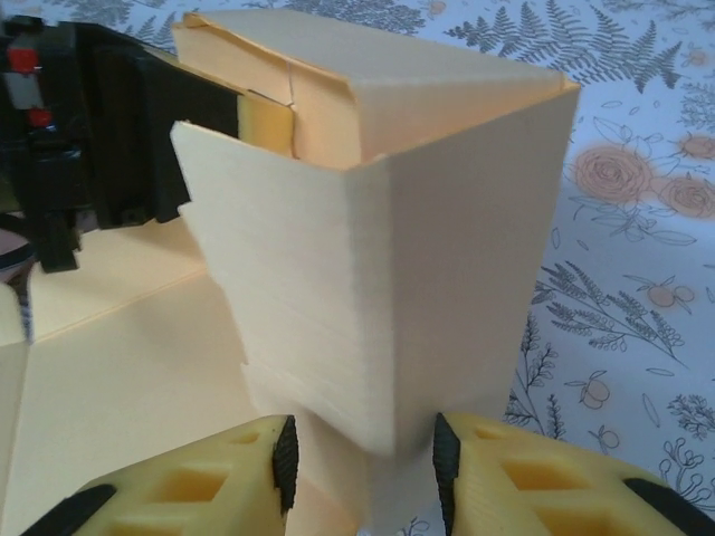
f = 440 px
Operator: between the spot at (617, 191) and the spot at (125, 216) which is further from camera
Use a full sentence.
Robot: Seen from the camera, of the spot at (617, 191) and the spot at (125, 216) the further one is the spot at (617, 191).
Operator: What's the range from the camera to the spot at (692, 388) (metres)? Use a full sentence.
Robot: The distance from the camera to the spot at (692, 388) is 0.19 m.
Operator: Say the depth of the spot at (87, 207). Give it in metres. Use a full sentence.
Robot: The camera sees the spot at (87, 207) at a depth of 0.13 m.
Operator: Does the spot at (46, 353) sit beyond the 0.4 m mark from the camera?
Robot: no
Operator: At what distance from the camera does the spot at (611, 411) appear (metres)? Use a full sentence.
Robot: The distance between the lens and the spot at (611, 411) is 0.19 m.
